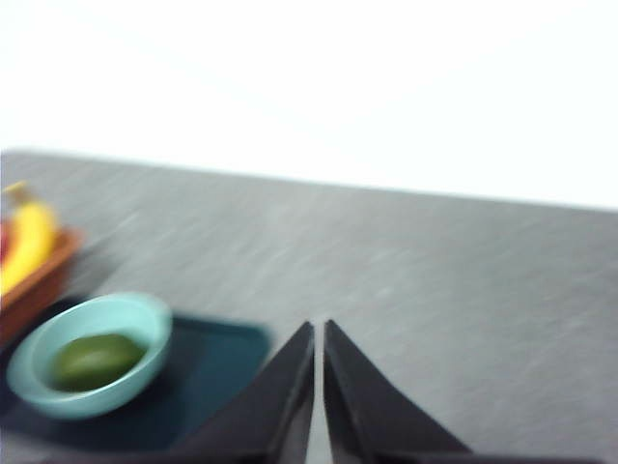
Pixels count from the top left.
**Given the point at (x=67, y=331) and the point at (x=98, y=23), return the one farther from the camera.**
The point at (x=98, y=23) is deeper.

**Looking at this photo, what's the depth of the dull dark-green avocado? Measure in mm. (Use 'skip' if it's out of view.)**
Approximately 382 mm.

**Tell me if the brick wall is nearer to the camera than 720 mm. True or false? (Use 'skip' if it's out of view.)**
skip

